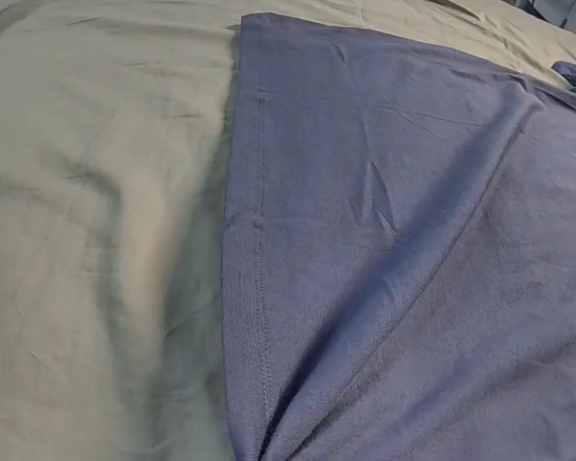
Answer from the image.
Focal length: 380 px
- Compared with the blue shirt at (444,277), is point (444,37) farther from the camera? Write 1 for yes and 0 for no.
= 1
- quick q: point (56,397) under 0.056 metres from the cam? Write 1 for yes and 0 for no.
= 0
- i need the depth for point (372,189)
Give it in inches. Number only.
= 9.1
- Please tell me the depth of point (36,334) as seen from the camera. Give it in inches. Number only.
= 5.9
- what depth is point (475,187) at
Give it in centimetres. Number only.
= 24.1
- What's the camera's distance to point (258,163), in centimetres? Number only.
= 23.2
